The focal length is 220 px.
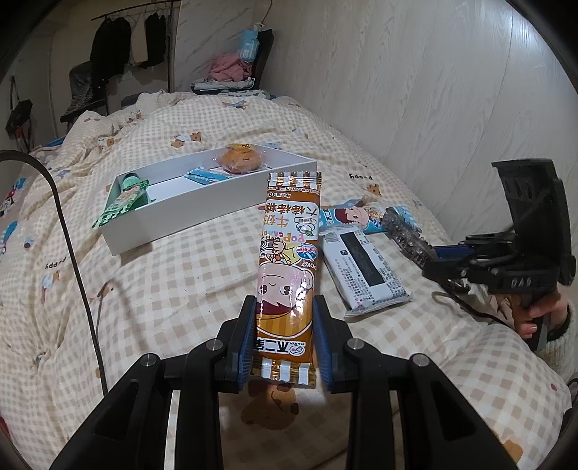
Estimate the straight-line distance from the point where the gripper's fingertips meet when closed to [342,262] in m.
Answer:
0.062

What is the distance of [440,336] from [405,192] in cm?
57.7

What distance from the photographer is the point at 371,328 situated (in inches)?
5.09

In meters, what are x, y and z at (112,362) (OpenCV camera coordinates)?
(-0.121, 0.082, 0.106)

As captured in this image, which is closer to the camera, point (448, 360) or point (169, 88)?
point (448, 360)

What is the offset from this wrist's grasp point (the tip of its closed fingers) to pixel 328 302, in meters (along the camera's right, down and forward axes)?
(0.032, 0.004, 0.020)

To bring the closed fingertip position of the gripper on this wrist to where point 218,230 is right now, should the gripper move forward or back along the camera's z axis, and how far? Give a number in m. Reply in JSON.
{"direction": "forward", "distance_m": 0.079}

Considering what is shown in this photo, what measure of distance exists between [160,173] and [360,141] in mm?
793

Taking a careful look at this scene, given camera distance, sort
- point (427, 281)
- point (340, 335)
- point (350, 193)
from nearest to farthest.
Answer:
point (340, 335) → point (427, 281) → point (350, 193)

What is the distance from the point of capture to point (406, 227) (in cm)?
20.1

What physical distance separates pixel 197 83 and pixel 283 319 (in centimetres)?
168.9

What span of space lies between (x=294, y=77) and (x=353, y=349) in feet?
4.695

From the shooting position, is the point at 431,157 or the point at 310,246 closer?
the point at 310,246

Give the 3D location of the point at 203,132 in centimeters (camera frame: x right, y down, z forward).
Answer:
(-19.2, -27.5, 46.0)

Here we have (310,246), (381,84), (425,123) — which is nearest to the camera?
(310,246)

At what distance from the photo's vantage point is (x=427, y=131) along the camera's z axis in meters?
0.540

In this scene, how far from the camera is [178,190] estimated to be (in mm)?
312

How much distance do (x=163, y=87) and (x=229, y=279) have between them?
2.618 meters

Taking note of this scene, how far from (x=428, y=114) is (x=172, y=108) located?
30.69 inches

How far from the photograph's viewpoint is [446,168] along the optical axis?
527mm

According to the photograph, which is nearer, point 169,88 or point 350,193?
point 350,193

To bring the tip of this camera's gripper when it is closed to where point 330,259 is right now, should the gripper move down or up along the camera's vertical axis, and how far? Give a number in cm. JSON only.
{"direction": "up", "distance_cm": 2.5}

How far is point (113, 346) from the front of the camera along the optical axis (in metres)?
0.114

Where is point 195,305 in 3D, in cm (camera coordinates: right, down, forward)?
(-5.9, 4.0, 13.9)

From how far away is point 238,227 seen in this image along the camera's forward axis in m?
0.213

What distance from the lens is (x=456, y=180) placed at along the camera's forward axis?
0.508 meters

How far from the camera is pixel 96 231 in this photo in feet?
0.789
